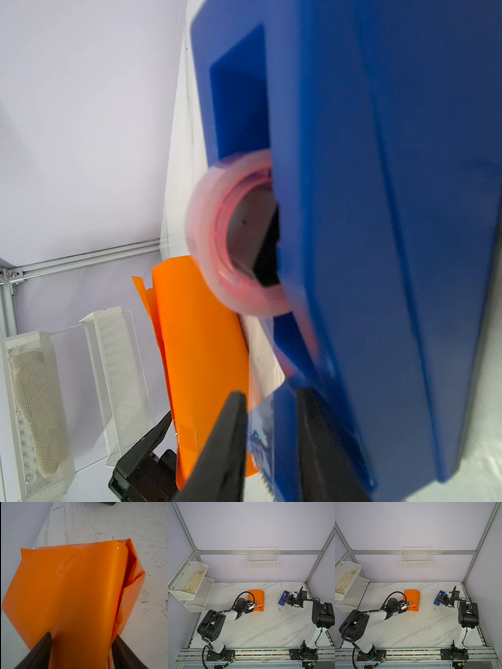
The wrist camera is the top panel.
| gripper lateral delta to the blue tape dispenser seen at column 392, row 218 | right by 2.7 centimeters |
| camera depth of the blue tape dispenser seen at column 392, row 218 | 5.9 centimeters |
| Image up/down needed from the tool axis for the blue tape dispenser seen at column 392, row 218 | up |
